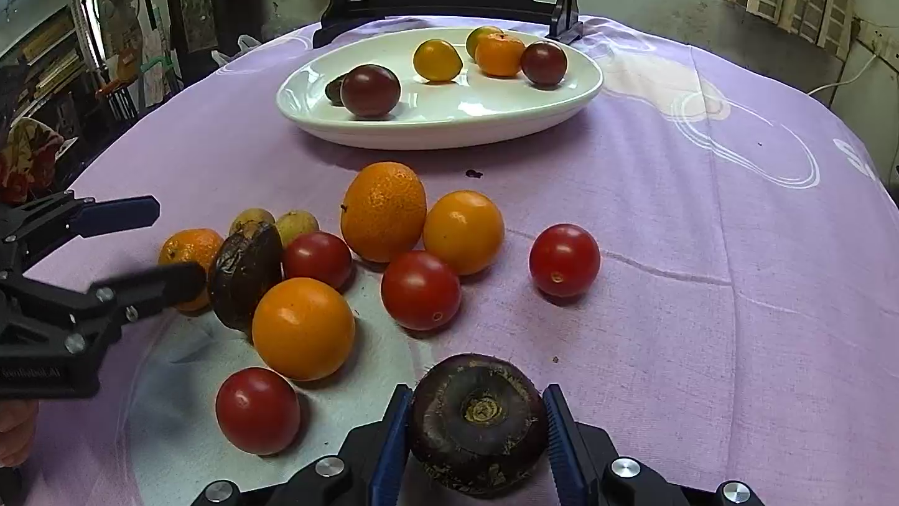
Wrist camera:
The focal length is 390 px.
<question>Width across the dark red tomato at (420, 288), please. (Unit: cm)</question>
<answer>3.0</answer>
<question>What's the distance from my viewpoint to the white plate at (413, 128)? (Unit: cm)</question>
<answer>18.0</answer>
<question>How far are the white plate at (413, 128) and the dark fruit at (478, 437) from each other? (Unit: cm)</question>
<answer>15.2</answer>
